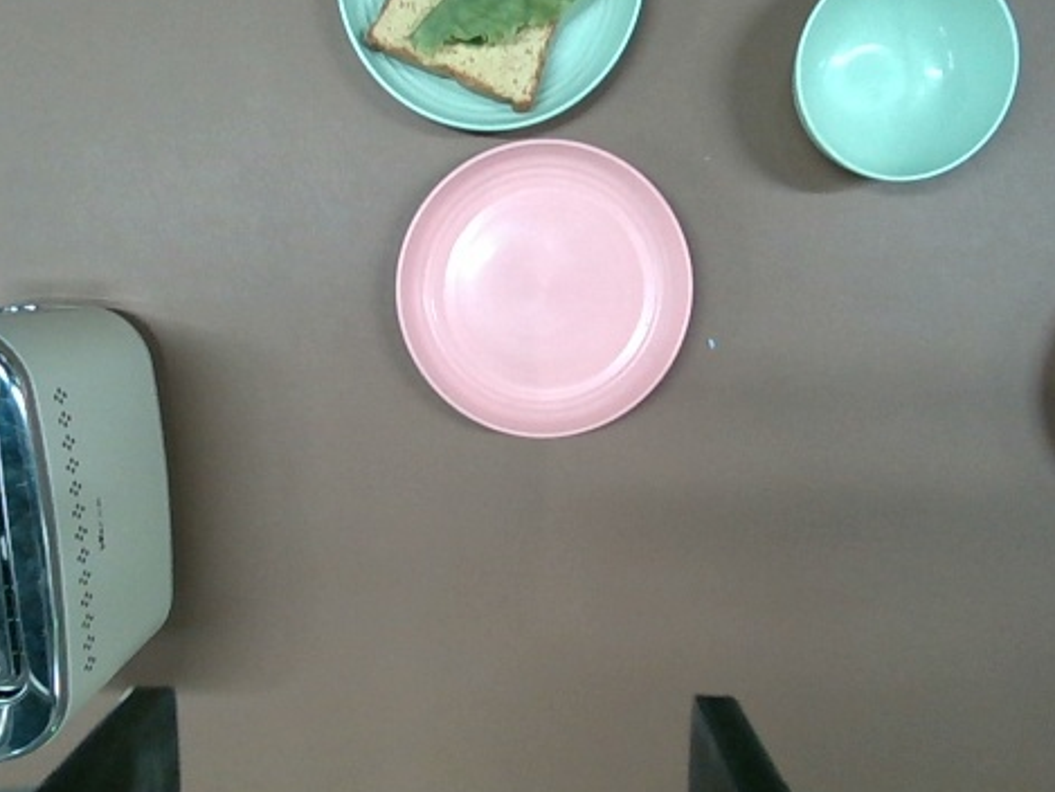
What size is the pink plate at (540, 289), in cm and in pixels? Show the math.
Actual size ~ 20.2 cm
Edge pixels: (545, 140), (545, 437)
Size in pixels = 437 - 140 = 297 px
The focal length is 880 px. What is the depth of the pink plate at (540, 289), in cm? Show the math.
Depth = focal length * actual size / size in pixels = 880 * 20.2 / 297 = 59.9 cm
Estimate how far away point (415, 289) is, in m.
0.602
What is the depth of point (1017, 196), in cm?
58.9
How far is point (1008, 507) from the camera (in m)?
0.620
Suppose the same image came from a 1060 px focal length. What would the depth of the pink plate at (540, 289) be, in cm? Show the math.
Depth = focal length * actual size / size in pixels = 1060 * 20.2 / 297 = 72.1 cm
